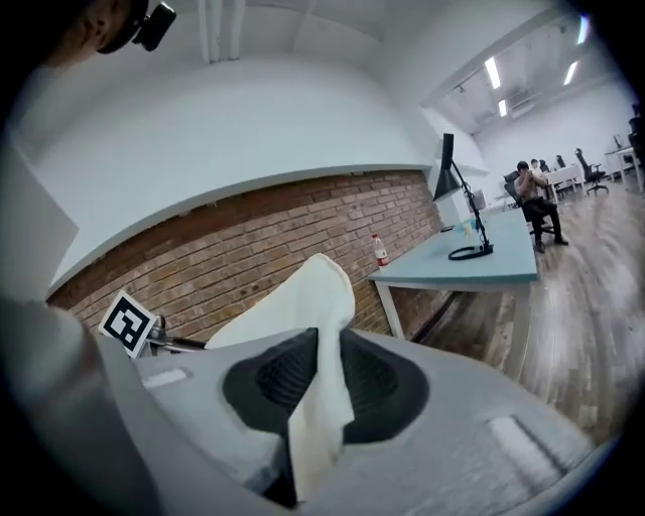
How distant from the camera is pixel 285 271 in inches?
30.06

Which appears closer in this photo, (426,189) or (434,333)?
(434,333)

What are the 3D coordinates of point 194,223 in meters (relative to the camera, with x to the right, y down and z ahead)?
(-0.648, -0.157, 0.610)

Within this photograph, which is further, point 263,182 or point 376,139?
point 376,139

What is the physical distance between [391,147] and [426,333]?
1.611m

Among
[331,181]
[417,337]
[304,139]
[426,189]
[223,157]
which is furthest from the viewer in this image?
[426,189]

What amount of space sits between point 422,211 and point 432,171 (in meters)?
0.539

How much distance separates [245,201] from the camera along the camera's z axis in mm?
720

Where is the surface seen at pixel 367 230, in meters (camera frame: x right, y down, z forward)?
(0.288, -0.165, 0.994)

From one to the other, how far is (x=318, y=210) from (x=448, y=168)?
0.689 m

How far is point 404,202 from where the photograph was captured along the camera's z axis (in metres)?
1.199

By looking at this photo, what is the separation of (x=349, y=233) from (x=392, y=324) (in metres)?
0.676

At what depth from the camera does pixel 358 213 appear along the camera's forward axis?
0.981m

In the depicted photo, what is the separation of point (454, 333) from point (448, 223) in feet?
3.661

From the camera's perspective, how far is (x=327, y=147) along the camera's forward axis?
0.788 m

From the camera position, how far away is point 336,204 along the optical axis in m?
0.925

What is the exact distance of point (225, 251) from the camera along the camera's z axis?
66.1 centimetres

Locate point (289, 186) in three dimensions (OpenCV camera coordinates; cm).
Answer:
(-20.0, -39.1, 82.1)

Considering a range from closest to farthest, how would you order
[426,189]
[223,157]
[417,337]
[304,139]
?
1. [223,157]
2. [304,139]
3. [417,337]
4. [426,189]

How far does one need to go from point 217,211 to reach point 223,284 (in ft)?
1.213

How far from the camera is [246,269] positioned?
2.268 ft

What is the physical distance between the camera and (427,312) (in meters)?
1.150
